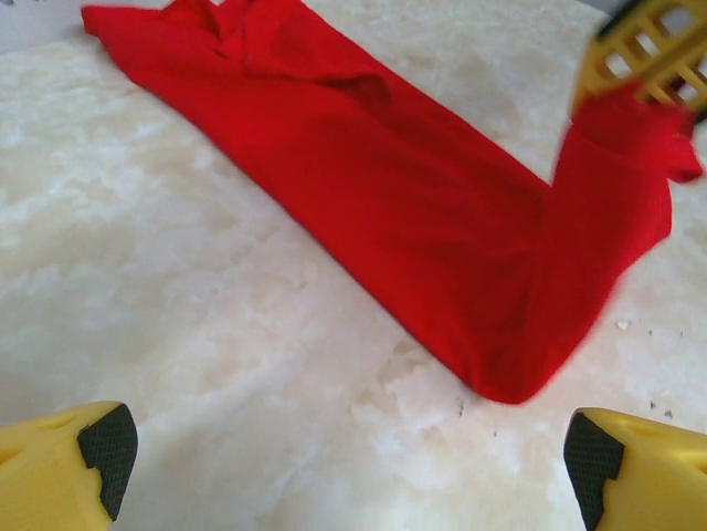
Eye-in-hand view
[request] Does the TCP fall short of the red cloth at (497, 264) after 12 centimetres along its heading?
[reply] Yes.
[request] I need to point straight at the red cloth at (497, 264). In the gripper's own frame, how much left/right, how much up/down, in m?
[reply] 0.093 right, then 0.045 down
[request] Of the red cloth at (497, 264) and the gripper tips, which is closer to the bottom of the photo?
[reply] The gripper tips.
